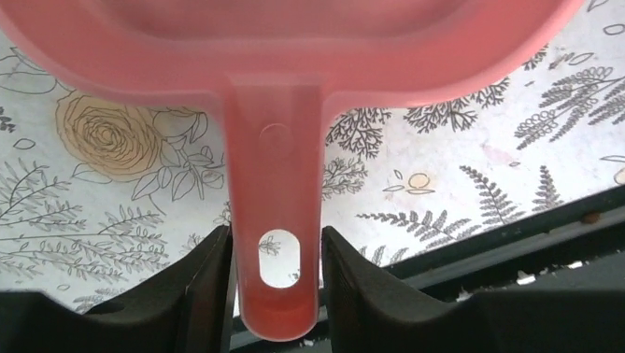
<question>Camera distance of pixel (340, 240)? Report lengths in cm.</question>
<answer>About 12.3cm.</answer>
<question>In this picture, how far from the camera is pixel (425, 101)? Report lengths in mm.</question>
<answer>98mm from the camera.</answer>
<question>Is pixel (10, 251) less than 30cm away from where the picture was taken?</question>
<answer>Yes.</answer>
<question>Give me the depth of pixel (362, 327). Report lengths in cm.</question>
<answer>I'd estimate 7.3cm.</answer>
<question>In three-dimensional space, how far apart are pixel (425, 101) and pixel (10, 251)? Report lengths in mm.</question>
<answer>Around 200mm, point to point.</answer>
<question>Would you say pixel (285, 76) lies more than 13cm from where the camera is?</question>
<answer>No.</answer>
